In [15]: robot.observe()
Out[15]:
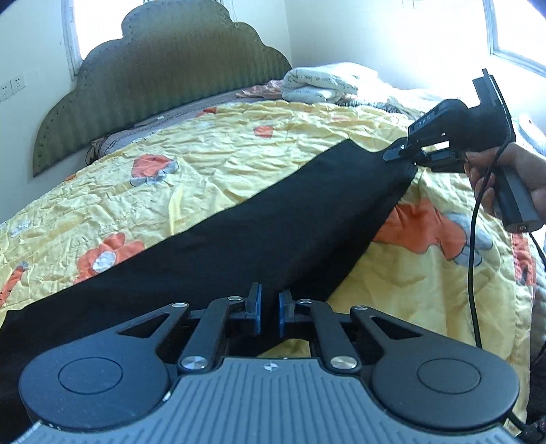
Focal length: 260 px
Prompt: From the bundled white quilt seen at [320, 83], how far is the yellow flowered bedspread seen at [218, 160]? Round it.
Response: 71 centimeters

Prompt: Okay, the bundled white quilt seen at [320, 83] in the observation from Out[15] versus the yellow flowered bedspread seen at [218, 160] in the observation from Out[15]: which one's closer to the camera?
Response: the yellow flowered bedspread

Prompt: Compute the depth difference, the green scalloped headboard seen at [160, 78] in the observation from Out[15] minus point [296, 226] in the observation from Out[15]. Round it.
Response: 99 centimeters

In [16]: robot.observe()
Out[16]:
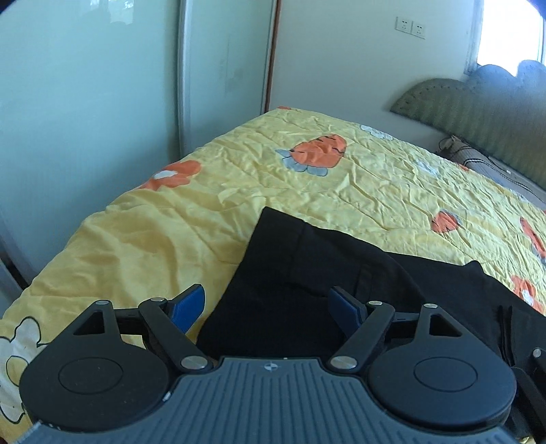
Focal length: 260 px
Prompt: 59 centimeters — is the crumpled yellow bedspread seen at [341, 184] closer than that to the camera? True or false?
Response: true

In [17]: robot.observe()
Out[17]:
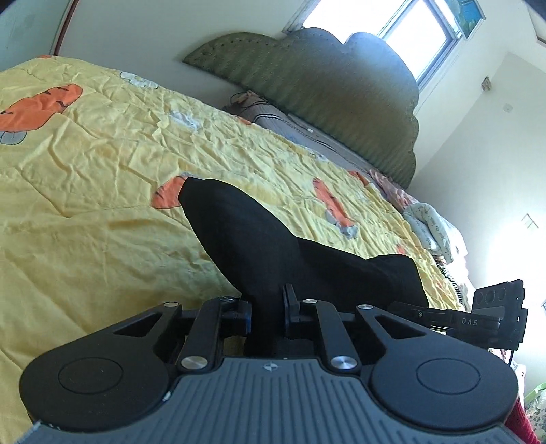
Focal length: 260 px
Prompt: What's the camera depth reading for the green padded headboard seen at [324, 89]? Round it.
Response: 133 centimeters

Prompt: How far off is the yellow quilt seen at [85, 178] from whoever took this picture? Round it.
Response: 21 centimeters

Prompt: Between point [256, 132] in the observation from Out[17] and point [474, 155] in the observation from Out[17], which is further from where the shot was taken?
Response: point [474, 155] in the observation from Out[17]

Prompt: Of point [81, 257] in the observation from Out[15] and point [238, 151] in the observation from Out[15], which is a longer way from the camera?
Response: point [238, 151] in the observation from Out[15]

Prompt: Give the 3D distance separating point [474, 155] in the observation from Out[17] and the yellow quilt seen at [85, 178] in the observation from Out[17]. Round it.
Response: 255 centimeters

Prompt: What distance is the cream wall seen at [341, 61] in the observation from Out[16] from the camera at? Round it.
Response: 116 centimeters

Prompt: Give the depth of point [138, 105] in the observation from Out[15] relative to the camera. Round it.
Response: 121 centimeters

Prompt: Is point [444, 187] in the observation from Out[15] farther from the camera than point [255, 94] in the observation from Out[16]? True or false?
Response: false

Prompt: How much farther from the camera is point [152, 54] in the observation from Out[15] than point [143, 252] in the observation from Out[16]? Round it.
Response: 90 centimeters

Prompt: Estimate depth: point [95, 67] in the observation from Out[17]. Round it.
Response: 40 centimeters

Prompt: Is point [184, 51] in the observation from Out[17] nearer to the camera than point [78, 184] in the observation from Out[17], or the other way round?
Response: point [78, 184] in the observation from Out[17]

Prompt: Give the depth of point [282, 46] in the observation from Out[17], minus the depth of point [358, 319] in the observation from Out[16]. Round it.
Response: 99 centimeters

